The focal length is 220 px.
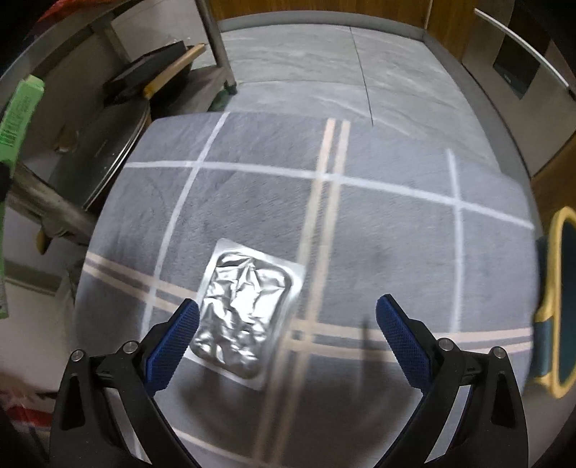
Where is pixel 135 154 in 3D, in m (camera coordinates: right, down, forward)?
(-0.194, -0.106, 0.214)

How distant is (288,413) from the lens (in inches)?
4.80

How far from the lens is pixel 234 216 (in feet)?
0.567

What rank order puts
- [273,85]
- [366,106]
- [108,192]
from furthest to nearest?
[273,85] > [366,106] > [108,192]

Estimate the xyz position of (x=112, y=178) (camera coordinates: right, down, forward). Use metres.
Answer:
(-0.249, -0.083, 0.228)

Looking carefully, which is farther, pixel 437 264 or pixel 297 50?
pixel 297 50

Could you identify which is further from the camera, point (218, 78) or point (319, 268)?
point (218, 78)

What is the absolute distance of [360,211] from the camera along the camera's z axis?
16.6cm

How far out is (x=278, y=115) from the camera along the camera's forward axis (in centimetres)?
20.6

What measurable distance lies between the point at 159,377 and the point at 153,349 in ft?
0.038

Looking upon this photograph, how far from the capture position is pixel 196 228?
0.172 metres

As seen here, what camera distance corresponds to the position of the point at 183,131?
0.702 ft

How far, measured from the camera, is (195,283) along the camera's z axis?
0.157 meters

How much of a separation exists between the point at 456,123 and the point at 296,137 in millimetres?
659

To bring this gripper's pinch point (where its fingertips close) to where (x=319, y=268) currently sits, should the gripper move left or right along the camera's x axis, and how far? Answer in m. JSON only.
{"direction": "right", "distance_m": 0.020}

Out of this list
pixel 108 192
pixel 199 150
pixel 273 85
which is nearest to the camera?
pixel 199 150

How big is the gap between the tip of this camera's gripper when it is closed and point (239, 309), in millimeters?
40

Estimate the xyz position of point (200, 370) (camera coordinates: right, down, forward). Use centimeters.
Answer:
(-6.7, 9.9, 13.5)

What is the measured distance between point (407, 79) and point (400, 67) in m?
0.109

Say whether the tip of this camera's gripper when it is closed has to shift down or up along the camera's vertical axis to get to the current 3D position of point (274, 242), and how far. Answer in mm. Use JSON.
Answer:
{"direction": "up", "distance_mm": 34}

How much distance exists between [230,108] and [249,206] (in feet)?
1.757

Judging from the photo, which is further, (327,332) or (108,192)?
(108,192)

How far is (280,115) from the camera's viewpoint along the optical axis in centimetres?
20.6

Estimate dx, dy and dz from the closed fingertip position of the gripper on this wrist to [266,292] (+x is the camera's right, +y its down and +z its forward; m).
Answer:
(-0.017, 0.001, 0.019)

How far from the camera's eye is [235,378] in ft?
0.436

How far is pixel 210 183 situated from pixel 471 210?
245mm

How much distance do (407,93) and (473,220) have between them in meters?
0.633
